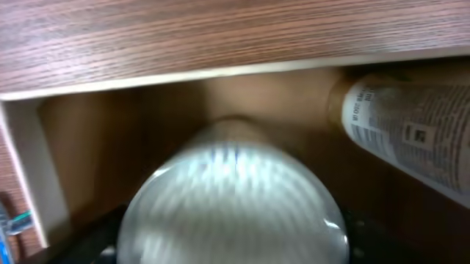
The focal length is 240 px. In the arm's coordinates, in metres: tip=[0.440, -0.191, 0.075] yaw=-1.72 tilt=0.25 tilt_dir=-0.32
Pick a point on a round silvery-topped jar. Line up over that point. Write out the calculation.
Round silvery-topped jar: pixel (231, 205)
Spot straight below the gripper: (233, 216)
Offset right in the picture ≈ -0.001 m
Offset up in the picture ≈ 0.018 m
Picture right, in the arm's axes = (cos(yaw), sin(yaw)) = (cos(-1.72), sin(-1.72)) = (-0.149, -0.989)
Picture up, in the arm's axes = (-sin(yaw), cos(yaw)) = (0.989, -0.149)
Move = offset right · picture right + offset up · picture up = -0.001 · (-0.149, -0.989) + 0.018 · (0.989, -0.149) = (0.018, -0.002) m
Target = tip + move = (0.440, -0.191) + (0.018, -0.002) = (0.458, -0.193) m
Distance to move = √(0.018² + (-0.002)²) = 0.018 m
Lined up before moving (within 0.02 m)? 0.018 < 0.02, so yes
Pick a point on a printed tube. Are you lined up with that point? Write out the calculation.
Printed tube: pixel (411, 136)
Spot straight below the gripper: (233, 216)
Offset right in the picture ≈ 0.070 m
Offset up in the picture ≈ 0.034 m
Picture right, in the arm's axes = (cos(yaw), sin(yaw)) = (cos(-1.72), sin(-1.72)) = (-0.149, -0.989)
Picture up, in the arm's axes = (-sin(yaw), cos(yaw)) = (0.989, -0.149)
Move = offset right · picture right + offset up · picture up = 0.070 · (-0.149, -0.989) + 0.034 · (0.989, -0.149) = (0.023, -0.074) m
Target = tip + move = (0.440, -0.191) + (0.023, -0.074) = (0.463, -0.265) m
Distance to move = √(0.023² + (-0.074)²) = 0.077 m
Lined up (within 0.02 m)? 0.077 ≥ 0.02, so no
